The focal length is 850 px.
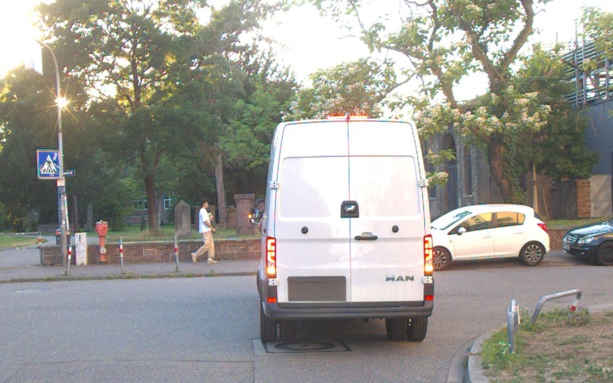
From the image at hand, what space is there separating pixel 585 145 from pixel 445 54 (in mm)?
14216

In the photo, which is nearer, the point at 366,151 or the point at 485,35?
the point at 366,151

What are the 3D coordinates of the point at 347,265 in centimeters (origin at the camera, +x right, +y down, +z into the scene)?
(45, 78, 937)

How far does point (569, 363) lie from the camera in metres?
8.13

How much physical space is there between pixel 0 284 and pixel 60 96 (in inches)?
805

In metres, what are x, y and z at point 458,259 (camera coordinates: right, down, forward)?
(3.93, 1.67, 22.17)

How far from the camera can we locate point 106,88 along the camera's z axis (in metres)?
50.5

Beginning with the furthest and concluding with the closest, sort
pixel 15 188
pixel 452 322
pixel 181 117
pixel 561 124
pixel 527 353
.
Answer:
pixel 15 188 > pixel 181 117 > pixel 561 124 > pixel 452 322 > pixel 527 353

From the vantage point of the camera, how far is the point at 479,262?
74.2ft

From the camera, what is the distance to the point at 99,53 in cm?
4155

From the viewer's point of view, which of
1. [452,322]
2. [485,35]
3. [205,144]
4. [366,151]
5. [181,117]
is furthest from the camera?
[205,144]

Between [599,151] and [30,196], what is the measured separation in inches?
1698

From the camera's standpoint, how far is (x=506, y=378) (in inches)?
302

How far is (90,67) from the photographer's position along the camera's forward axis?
46162 millimetres

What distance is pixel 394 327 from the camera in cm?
1046

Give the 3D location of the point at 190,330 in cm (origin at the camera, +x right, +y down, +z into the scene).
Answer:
(-154, 177, 1116)

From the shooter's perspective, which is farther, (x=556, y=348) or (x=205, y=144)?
(x=205, y=144)

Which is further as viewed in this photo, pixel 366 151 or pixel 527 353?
pixel 366 151

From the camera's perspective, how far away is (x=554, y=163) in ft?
117

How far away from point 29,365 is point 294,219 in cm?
324

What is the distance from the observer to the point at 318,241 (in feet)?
30.7

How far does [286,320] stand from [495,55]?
20.9 metres

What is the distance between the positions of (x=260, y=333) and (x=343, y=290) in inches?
78.5
